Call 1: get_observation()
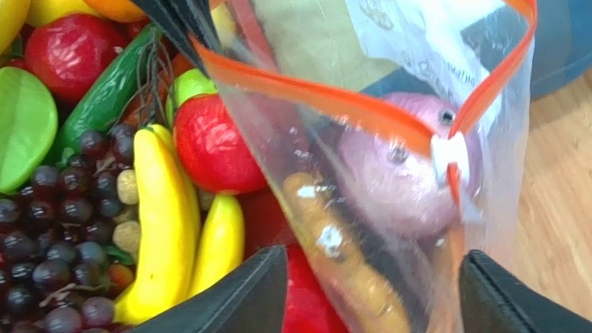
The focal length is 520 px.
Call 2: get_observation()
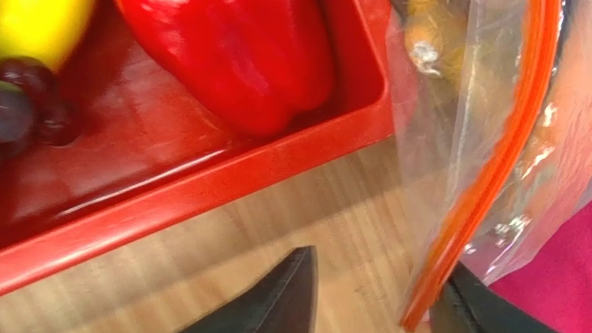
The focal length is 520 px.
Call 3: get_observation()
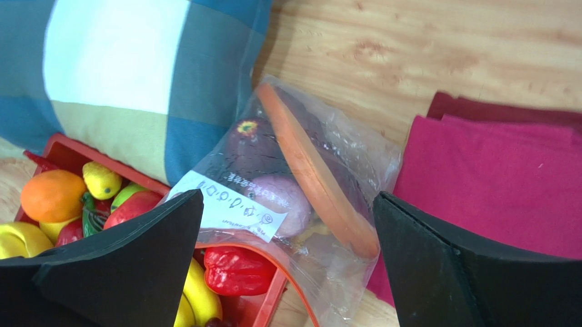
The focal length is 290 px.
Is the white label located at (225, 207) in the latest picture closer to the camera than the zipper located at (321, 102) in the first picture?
nope
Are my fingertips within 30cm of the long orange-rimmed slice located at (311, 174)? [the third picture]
yep
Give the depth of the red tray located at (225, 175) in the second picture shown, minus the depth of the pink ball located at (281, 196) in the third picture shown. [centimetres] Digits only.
-12.1
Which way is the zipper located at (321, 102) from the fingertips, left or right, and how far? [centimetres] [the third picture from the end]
left 1.7
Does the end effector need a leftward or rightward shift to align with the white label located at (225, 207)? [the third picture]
left
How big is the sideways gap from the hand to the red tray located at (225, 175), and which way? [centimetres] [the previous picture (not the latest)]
left 4.9
